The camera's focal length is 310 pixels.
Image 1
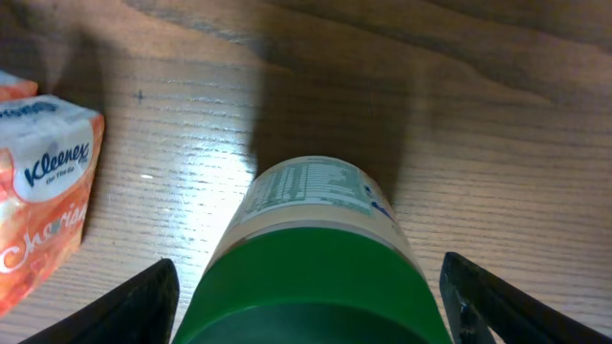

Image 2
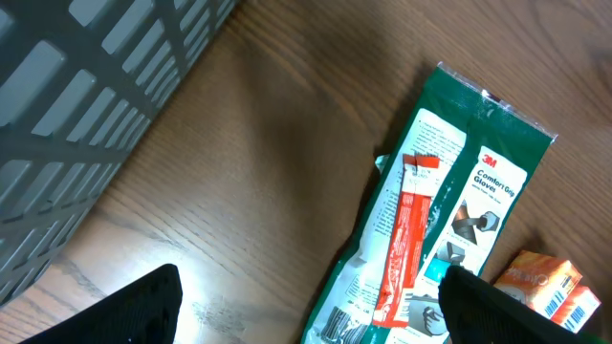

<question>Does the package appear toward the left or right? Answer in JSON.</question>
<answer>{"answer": "right"}</answer>
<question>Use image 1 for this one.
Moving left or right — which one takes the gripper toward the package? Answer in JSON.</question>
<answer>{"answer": "left"}</answer>
